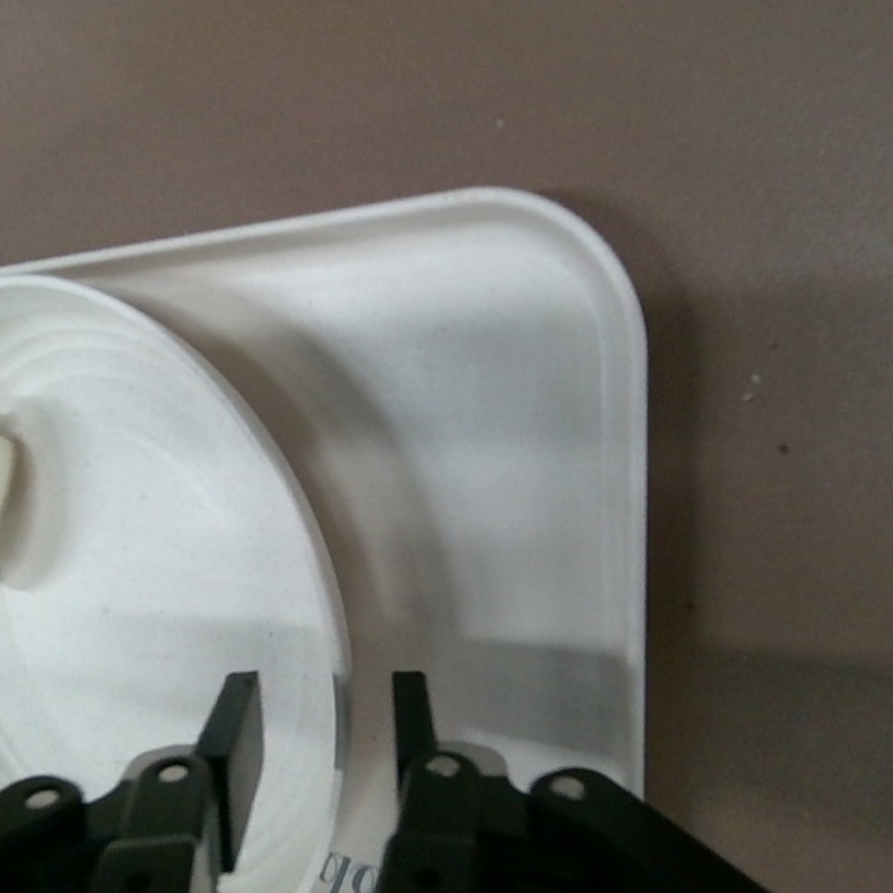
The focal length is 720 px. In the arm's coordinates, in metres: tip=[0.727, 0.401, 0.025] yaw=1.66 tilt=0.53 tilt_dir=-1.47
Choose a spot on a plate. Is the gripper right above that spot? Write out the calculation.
Plate: pixel (157, 566)
Where the gripper would land: (330, 706)
Offset right in the image ≈ -0.065 m
Offset up in the image ≈ 0.023 m
Image right, in the arm's axes = (cos(yaw), sin(yaw)) = (cos(1.66), sin(1.66)) = (-0.089, 0.996)
Image up, in the arm's axes = (-sin(yaw), cos(yaw)) = (-0.996, -0.089)
Move = offset right × image right + offset up × image up = -0.065 × (-0.089, 0.996) + 0.023 × (-0.996, -0.089) = (-0.017, -0.067) m
Goal = tip + move = (0.727, 0.401) + (-0.017, -0.067) = (0.710, 0.334) m
Length of the move = √((-0.017)² + (-0.067)²) = 0.069 m
Lined up (within 0.02 m)? 0.069 ≥ 0.02, so no
